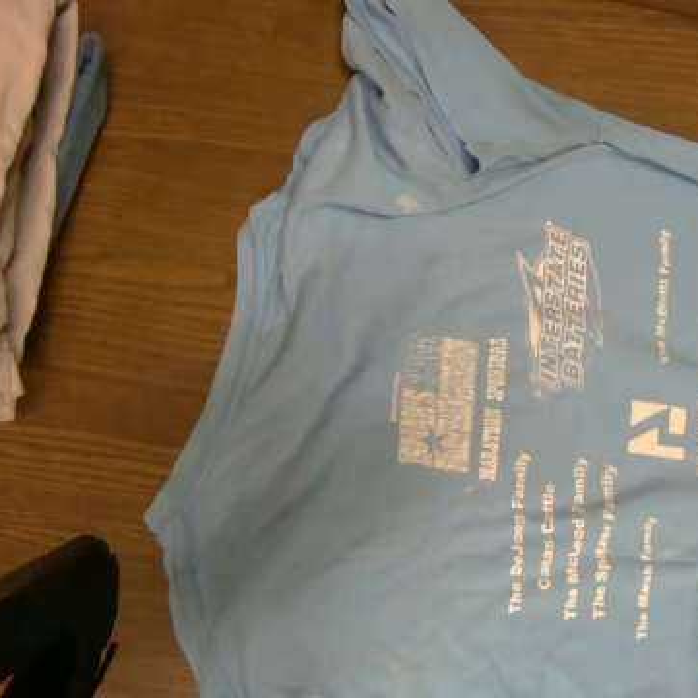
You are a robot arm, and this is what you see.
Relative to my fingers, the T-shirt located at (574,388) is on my right.
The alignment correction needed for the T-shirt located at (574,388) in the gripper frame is 11 centimeters right and 15 centimeters down.
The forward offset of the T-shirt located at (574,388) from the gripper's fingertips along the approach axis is 32 centimeters.
